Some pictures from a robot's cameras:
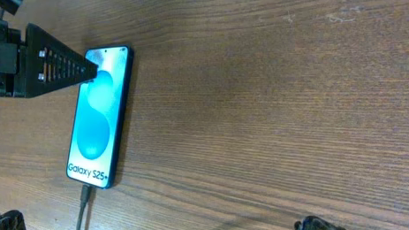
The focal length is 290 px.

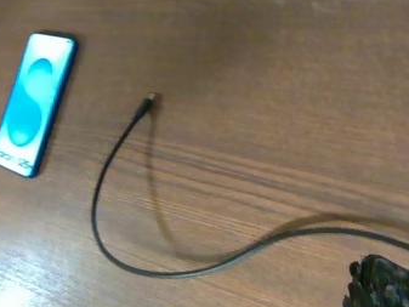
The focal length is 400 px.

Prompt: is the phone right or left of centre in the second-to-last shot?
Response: left

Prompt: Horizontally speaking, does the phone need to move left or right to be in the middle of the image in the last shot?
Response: right

